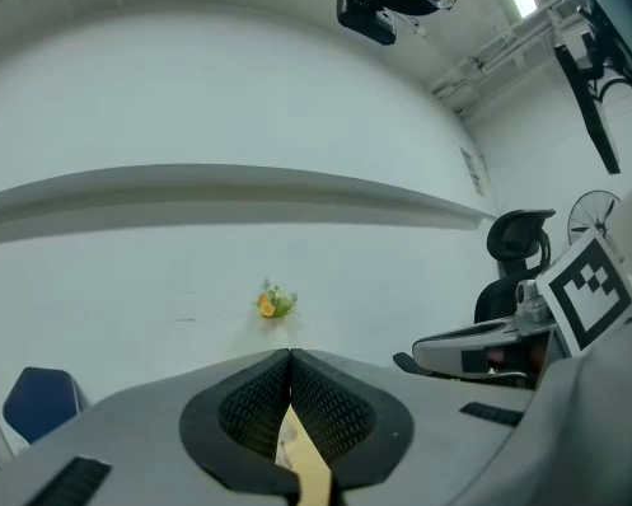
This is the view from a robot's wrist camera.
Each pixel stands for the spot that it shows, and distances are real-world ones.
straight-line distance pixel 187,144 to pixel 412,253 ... 1301 mm
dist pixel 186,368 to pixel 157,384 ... 699 mm
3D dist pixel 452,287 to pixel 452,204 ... 660 mm
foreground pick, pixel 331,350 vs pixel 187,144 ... pixel 187,144
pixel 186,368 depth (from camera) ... 518 mm
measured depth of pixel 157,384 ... 53 mm
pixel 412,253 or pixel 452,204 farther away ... pixel 452,204
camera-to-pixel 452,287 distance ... 1398 mm
